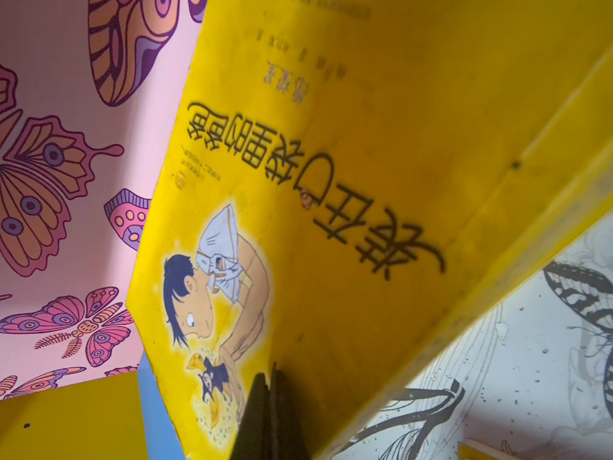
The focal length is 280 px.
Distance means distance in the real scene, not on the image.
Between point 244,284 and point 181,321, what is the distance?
0.054 meters

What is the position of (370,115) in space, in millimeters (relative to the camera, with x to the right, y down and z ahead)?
(16, -27, 75)

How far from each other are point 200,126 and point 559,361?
245 mm

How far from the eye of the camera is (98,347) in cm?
49.9

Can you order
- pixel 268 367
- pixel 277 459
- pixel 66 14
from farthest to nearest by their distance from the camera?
pixel 66 14, pixel 268 367, pixel 277 459

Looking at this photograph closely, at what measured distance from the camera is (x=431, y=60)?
0.067 m

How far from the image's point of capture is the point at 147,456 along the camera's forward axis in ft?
1.102

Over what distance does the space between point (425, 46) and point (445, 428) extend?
0.263 metres

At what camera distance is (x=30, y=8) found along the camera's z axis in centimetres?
19.0

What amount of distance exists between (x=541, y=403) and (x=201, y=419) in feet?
0.688

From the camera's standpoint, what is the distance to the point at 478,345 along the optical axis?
0.225 m

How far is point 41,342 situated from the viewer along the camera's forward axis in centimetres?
42.0

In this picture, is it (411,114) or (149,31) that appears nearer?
(411,114)

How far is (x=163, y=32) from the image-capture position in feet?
0.807

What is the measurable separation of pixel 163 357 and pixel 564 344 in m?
0.238

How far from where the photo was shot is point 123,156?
0.298 meters

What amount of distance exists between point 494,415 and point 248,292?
0.213 meters

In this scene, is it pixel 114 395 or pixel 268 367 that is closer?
pixel 268 367

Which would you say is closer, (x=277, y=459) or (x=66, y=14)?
(x=277, y=459)

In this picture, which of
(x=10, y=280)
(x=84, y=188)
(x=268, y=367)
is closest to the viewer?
(x=268, y=367)

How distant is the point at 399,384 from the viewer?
75mm

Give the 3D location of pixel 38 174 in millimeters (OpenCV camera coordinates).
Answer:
(-288, -56, 264)

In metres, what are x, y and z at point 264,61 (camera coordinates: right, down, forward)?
(-0.015, -0.054, 0.095)
